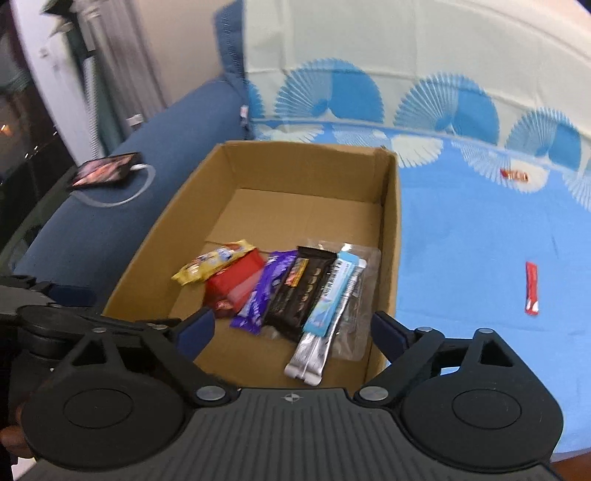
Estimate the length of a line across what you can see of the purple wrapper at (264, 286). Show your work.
Real size: about 11.3 cm
Opposite edges: (244, 329), (282, 251)
Apparent size = sqrt((282 - 244)^2 + (329 - 251)^2) = 87 px
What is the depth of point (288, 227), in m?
0.431
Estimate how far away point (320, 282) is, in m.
0.323
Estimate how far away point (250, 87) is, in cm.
60.9
